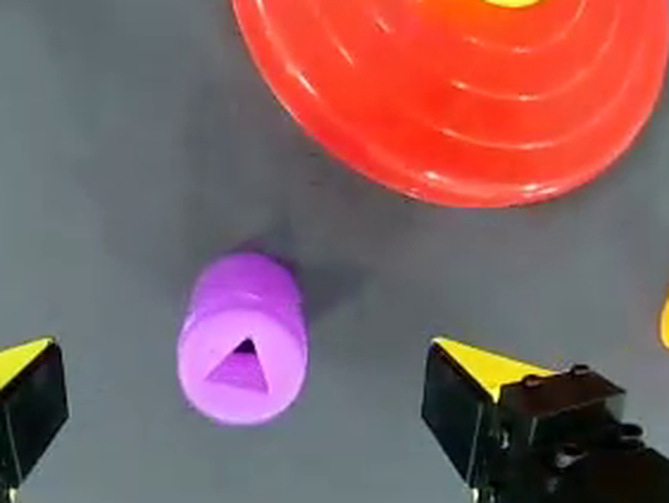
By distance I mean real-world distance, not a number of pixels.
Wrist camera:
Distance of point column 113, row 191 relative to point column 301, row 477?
I get 0.124m.

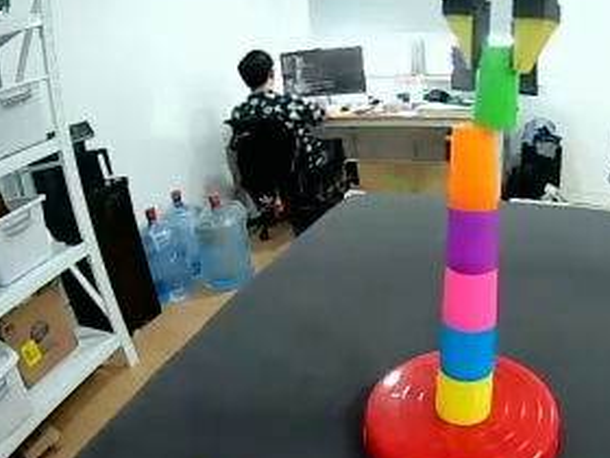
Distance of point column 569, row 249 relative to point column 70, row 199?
I get 1.572m.

